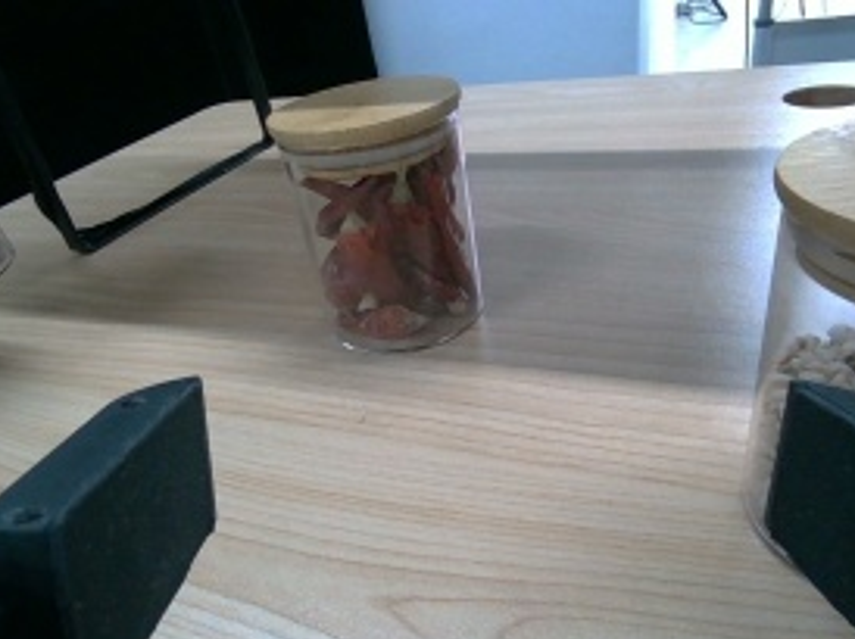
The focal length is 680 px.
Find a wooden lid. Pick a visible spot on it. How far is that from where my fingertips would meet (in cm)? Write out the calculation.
Where the fingertips would meet: at (483, 414), depth ≈ 11.2 cm
Wooden lid: at (360, 116), depth ≈ 22.7 cm
Ahead = object depth - fingertip depth = 22.7 - 11.2 = 11.5 cm
Right of the fingertips ≈ -3.2 cm
Down from the fingertips ≈ -9.3 cm
Straight-line distance = sqrt(ahead^2 + right^2 + down^2) = sqrt(11.5^2 + (-3.2)^2 + (-9.3)^2) = 15.1 cm
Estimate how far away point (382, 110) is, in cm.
23.0
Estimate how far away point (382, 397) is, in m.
0.241
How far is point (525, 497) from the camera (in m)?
0.190
